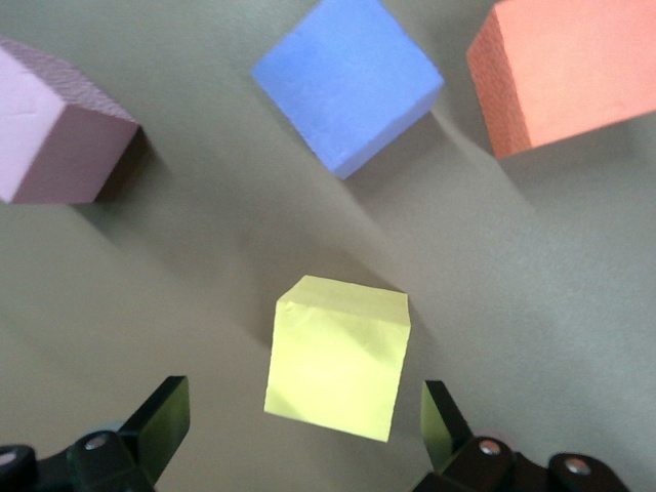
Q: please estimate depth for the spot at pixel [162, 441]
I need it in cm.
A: about 12.8 cm
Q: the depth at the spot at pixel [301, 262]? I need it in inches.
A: about 9.7 in
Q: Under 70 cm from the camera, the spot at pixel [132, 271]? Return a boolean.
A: true
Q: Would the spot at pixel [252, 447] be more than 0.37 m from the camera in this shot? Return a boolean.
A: false
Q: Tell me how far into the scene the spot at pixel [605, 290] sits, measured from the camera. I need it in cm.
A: about 22.1 cm
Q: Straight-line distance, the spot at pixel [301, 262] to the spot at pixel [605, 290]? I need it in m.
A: about 0.175 m
